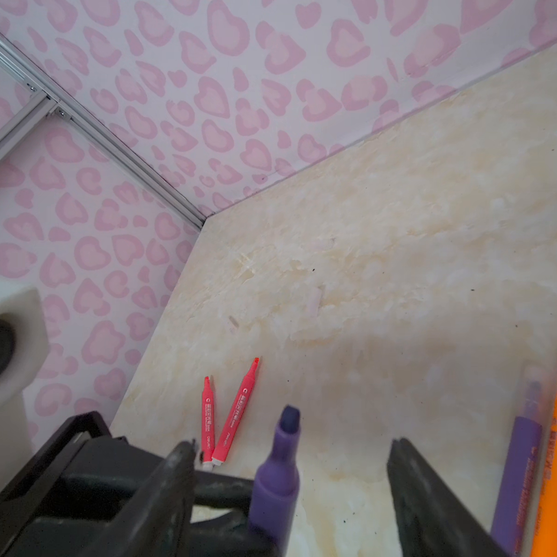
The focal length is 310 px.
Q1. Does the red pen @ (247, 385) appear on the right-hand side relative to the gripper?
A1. no

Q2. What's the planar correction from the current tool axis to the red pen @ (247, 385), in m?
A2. Aligning the claw with the red pen @ (247, 385) in the tool frame takes 0.050 metres left and 0.204 metres down.

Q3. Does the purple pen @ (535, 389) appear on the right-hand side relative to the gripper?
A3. yes

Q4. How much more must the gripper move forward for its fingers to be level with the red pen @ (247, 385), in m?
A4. Around 0.237 metres to go.

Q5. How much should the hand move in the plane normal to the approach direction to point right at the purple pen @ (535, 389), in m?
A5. It's 0.172 metres right and 0.073 metres down in the gripper's frame.

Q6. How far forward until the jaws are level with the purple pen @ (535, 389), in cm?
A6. Approximately 9.7 centimetres.

